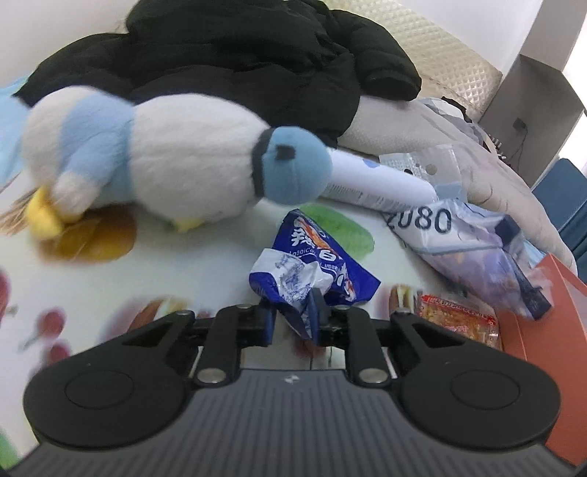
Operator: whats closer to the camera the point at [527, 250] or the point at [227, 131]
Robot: The point at [227, 131]
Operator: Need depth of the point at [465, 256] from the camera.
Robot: Approx. 245 mm
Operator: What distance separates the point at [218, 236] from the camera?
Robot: Approx. 238 mm
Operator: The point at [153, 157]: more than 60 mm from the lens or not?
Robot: Yes
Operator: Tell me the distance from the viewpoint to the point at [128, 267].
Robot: Approx. 185 mm
